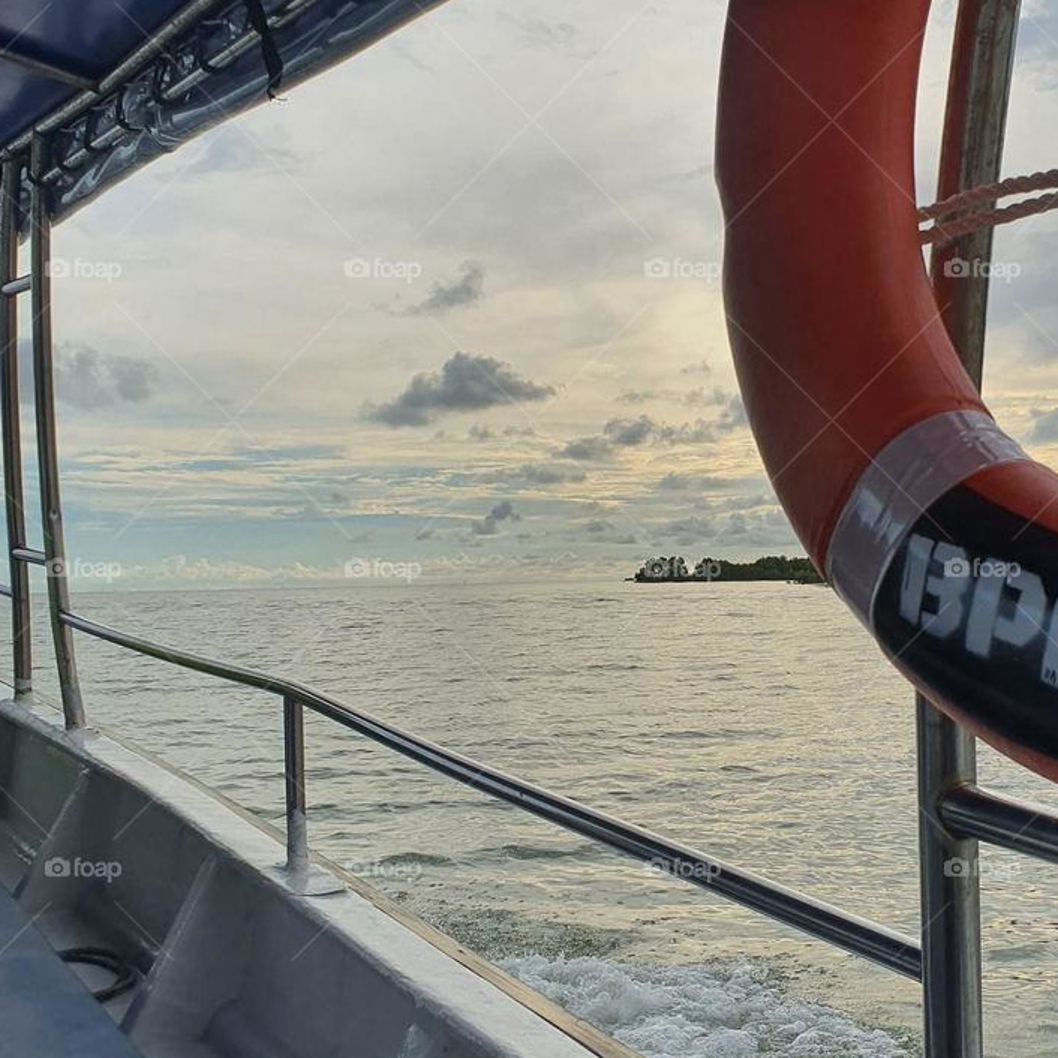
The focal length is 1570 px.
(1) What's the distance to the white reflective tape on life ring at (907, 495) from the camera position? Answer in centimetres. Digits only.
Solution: 86.5
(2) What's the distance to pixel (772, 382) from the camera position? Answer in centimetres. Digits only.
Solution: 93.0
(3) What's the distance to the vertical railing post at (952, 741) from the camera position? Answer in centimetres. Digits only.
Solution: 92.4
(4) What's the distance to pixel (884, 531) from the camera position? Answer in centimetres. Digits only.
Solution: 87.3
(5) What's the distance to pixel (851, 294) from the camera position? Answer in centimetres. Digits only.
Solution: 91.0
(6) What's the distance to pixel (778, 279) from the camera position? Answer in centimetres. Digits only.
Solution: 92.4
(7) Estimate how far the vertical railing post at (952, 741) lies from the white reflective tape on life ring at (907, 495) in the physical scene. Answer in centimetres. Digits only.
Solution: 16.0
